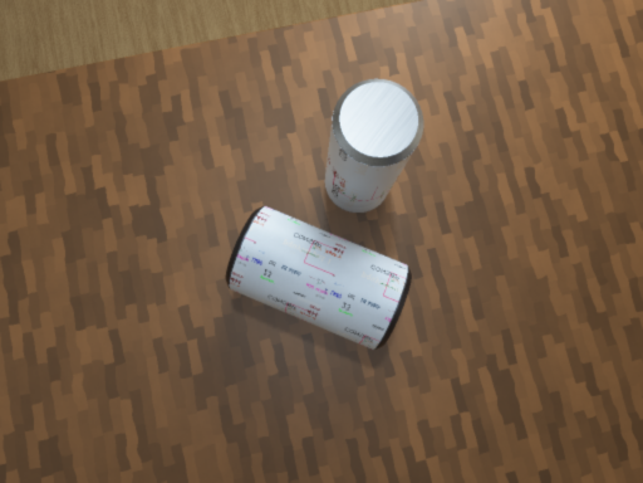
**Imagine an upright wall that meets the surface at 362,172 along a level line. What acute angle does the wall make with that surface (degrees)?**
roughly 0°

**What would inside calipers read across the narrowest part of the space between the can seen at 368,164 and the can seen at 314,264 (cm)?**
roughly 2.8 centimeters

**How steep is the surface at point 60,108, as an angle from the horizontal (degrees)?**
roughly 0°

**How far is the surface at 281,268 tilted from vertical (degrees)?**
roughly 77°

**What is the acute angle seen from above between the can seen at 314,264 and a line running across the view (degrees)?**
roughly 23°

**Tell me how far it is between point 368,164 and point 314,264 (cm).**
roughly 8.7 centimeters

